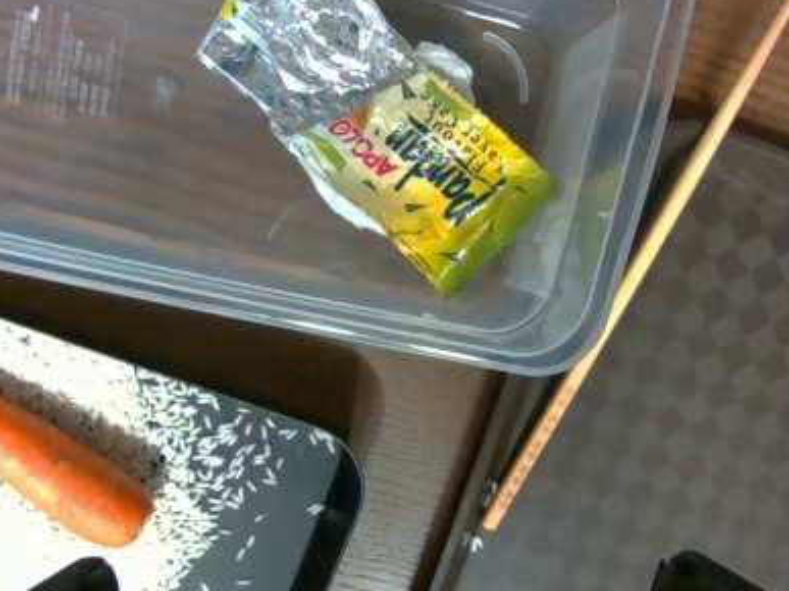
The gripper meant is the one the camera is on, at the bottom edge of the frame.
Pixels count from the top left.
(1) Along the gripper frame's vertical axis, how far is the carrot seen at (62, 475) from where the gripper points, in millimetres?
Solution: 83 down
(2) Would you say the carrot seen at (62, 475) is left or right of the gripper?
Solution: left
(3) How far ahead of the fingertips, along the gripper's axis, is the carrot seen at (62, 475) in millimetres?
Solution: 139
